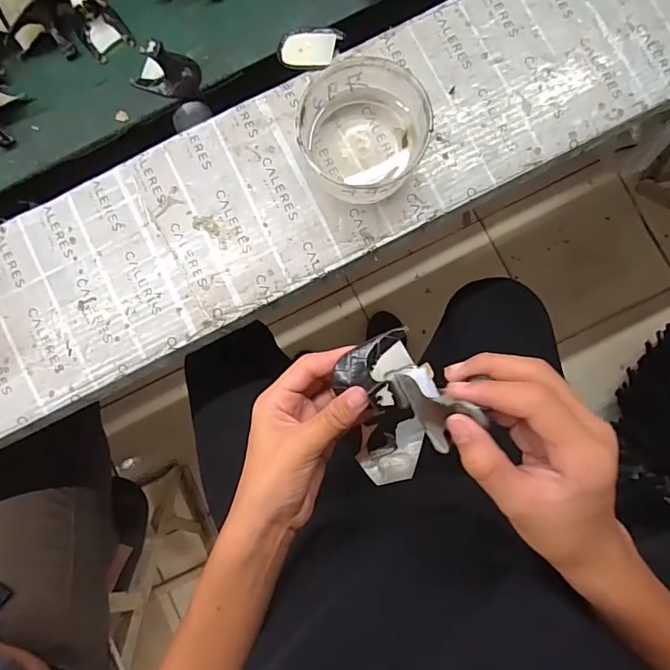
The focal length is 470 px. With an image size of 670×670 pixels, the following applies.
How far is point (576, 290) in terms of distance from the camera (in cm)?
131.4

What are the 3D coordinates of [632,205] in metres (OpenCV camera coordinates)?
(0.833, -0.363, 1.329)

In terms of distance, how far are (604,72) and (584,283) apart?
37.45 inches

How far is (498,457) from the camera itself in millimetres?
257

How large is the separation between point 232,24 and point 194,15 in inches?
1.73

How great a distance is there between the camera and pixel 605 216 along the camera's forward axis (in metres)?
1.332

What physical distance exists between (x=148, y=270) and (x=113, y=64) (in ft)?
0.789

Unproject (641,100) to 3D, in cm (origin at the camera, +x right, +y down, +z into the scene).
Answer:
(30.7, -23.4, 47.4)

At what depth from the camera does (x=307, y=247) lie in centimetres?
47.0

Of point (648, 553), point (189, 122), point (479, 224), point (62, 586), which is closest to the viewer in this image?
point (189, 122)

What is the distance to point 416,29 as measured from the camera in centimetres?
48.8

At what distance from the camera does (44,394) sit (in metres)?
0.470

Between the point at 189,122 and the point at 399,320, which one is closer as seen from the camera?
the point at 189,122

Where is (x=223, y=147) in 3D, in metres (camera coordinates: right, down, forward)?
(-0.114, -0.191, 0.483)

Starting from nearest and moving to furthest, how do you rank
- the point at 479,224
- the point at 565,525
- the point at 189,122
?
the point at 565,525 → the point at 189,122 → the point at 479,224

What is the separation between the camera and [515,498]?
26.3cm

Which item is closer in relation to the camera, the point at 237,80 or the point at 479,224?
the point at 237,80

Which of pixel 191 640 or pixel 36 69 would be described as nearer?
pixel 191 640

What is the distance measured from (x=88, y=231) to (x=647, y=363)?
1265 mm

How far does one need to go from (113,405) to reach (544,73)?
1.194 meters

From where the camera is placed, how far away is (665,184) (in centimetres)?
131.4

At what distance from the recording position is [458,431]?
261 mm

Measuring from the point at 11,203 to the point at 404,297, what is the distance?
3.178 ft
